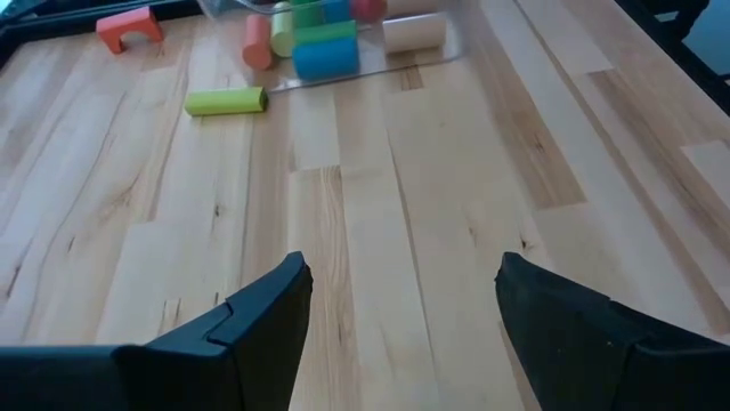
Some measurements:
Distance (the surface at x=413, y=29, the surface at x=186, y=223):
274 mm
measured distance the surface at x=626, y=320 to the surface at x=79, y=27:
645 mm
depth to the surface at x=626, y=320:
66 mm
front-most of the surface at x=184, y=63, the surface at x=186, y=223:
the surface at x=186, y=223
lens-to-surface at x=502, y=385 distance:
207 mm
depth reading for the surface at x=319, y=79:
375 mm
